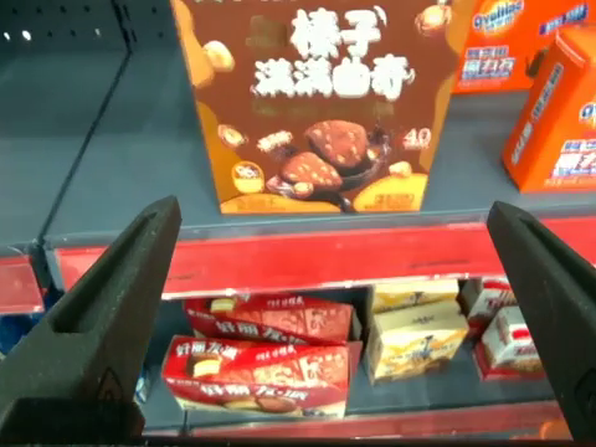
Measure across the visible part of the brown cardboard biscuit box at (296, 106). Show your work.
Physical size ≈ 13.4 cm
Edges: (196, 106), (446, 106)
Size in the image = 446 - 196 = 250 px
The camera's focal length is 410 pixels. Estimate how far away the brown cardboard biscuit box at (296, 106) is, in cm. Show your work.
Distance from the camera = focal length · physical size / size in the image = 410 · 13.4 / 250 = 22.0 cm
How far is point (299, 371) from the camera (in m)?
0.518
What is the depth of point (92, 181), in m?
0.308
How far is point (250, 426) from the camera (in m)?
0.585
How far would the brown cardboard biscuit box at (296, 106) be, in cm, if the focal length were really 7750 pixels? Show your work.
Distance from the camera = focal length · physical size / size in the image = 7750 · 13.4 / 250 = 415.4 cm
